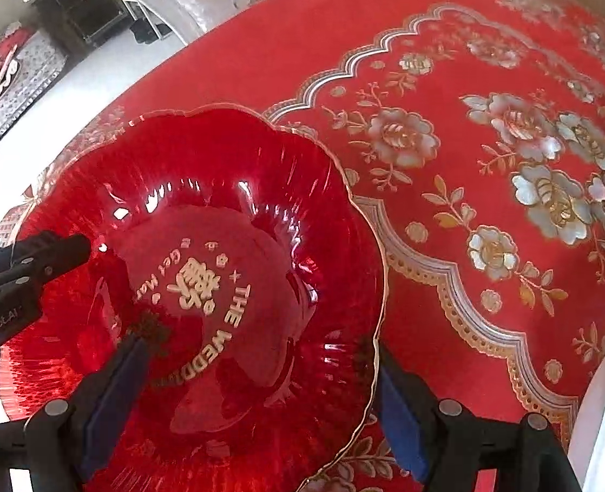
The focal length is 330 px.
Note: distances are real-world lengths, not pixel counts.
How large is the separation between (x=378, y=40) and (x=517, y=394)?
0.27m

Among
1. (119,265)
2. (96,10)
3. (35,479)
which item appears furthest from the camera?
(96,10)

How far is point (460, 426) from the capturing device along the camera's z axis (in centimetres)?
6.8

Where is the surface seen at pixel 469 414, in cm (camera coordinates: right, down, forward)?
(4.5, 4.3, 7.2)

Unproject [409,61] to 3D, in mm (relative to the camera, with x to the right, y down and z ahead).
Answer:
(88, -140, 221)

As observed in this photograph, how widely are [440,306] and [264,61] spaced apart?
0.23m

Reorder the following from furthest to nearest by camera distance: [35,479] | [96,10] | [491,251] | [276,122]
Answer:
1. [96,10]
2. [276,122]
3. [491,251]
4. [35,479]

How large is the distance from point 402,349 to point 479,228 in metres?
0.07

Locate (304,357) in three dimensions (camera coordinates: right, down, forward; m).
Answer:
(0.002, 0.049, 0.141)

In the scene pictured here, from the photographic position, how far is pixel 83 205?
163mm

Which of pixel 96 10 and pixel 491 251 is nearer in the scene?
pixel 491 251

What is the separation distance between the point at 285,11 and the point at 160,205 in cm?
25.9

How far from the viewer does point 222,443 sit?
0.416ft

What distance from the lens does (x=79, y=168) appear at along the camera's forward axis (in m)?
0.16

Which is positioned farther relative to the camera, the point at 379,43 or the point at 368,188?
the point at 379,43

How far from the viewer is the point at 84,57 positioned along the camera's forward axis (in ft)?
7.07

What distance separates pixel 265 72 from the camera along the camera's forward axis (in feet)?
0.80

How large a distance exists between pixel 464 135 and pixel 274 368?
0.17 meters

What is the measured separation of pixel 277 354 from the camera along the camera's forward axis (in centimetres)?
14.8

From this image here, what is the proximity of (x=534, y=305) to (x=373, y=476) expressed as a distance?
0.11m

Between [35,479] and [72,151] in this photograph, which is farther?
[72,151]

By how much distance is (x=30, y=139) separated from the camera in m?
1.76

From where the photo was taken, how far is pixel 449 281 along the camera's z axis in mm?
151
